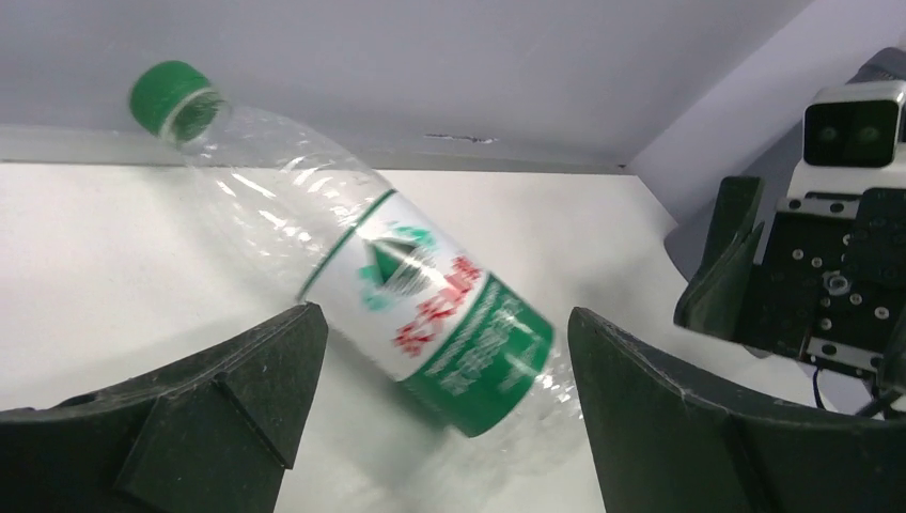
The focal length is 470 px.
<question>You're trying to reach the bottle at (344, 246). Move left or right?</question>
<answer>Left.</answer>
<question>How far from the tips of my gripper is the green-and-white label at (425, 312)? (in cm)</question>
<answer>3.2 cm.</answer>
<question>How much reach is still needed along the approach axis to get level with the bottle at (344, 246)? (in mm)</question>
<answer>37 mm.</answer>
